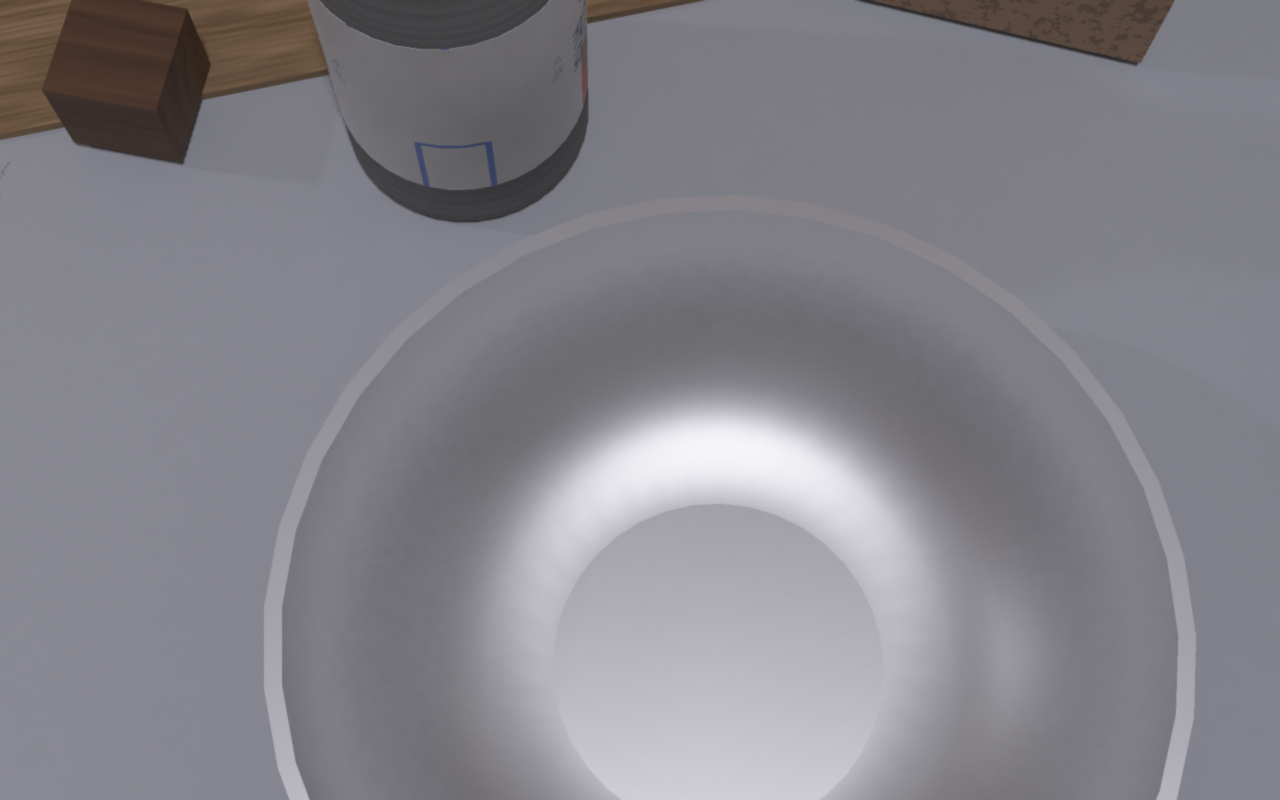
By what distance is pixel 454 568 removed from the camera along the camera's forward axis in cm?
35.5

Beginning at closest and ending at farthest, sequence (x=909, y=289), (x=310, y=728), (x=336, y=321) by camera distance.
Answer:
(x=310, y=728) < (x=909, y=289) < (x=336, y=321)

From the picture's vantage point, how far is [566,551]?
14.25 inches

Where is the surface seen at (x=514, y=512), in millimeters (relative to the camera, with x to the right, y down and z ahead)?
(-24, 22, 361)

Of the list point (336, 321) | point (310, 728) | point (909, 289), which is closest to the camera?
point (310, 728)

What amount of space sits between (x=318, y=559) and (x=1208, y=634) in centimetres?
16.9

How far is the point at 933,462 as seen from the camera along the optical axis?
361 millimetres

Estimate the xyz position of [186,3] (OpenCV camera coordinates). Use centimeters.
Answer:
(-9.6, -8.4, 40.0)

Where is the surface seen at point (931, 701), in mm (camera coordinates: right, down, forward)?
(55, 56, 354)

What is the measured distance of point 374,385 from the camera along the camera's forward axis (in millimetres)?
333

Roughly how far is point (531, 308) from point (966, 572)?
0.096 m

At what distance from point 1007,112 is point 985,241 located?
0.030m

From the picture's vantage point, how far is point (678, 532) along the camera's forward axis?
36.4 cm

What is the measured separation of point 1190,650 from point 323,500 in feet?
0.494

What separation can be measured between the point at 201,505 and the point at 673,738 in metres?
0.102

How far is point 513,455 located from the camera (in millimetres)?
361

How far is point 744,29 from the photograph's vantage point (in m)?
0.403

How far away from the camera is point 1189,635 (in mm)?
319

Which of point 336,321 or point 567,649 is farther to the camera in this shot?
point 336,321

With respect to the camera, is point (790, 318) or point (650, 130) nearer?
point (790, 318)

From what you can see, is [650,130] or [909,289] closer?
[909,289]

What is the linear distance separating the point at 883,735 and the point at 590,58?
0.154 meters

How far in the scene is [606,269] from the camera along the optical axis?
35.2 centimetres
